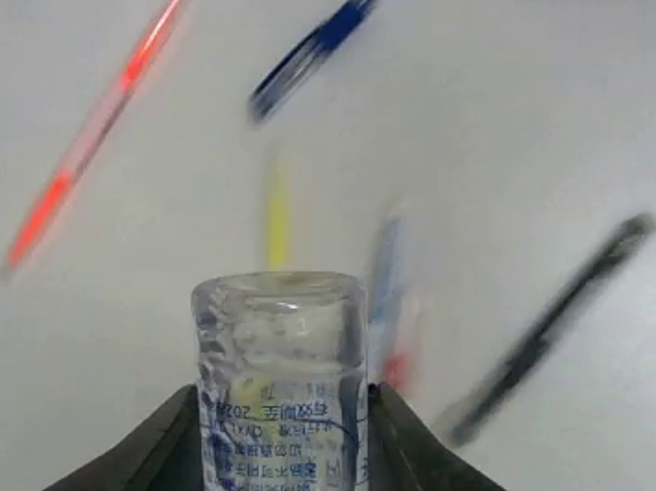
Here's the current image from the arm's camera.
lens-to-pixel (357, 349) distance = 13.3 cm.
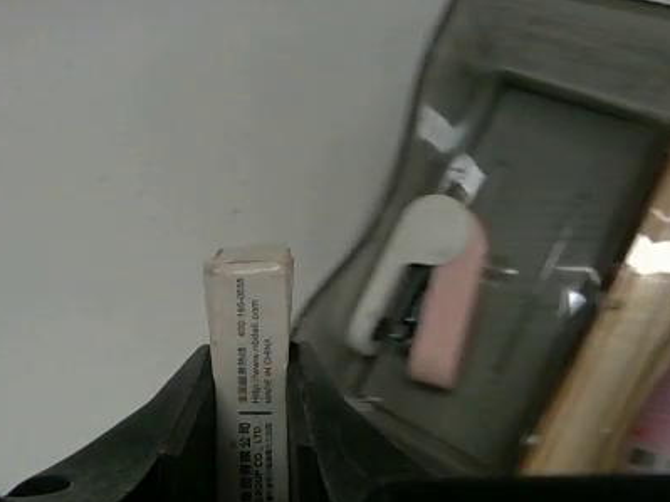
lens-to-pixel (565, 84) distance = 26.0 cm.
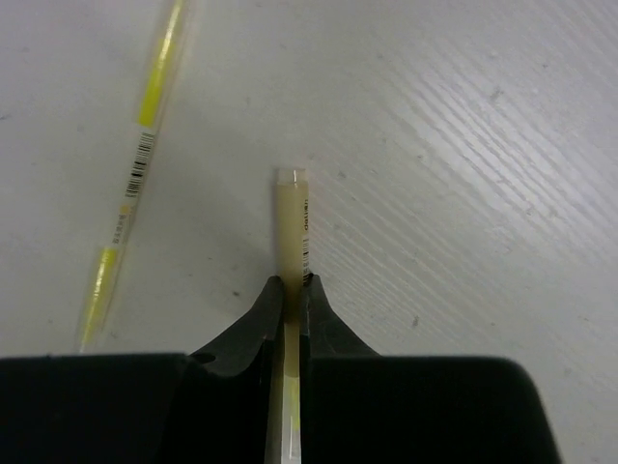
lens-to-pixel (139, 178) distance = 14.3 cm.
